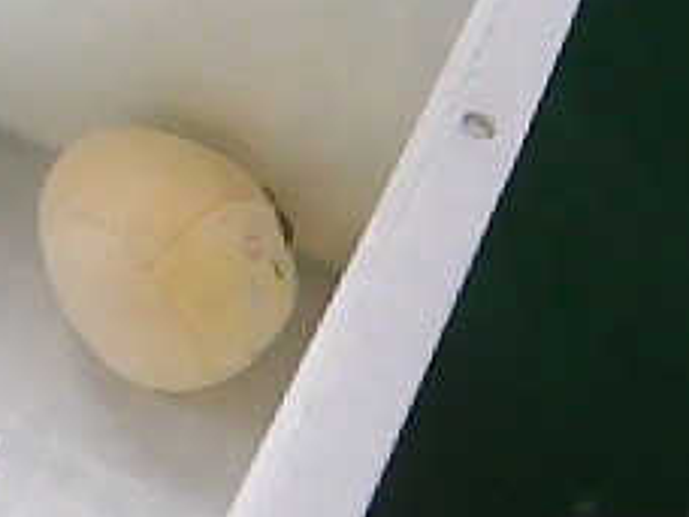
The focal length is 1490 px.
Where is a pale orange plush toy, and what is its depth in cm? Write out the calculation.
Pixel: (170, 267)
Opposite edges: (124, 127), (210, 386)
Size in the image = √((210 - 124)² + (386 - 127)²) = 273 px
Real size ≈ 8.0 cm
Distance from the camera = focal length · real size / size in the image = 1490 · 8.0 / 273 = 43.7 cm
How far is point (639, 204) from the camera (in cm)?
51.3
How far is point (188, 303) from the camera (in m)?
0.41
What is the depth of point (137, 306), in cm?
41.3
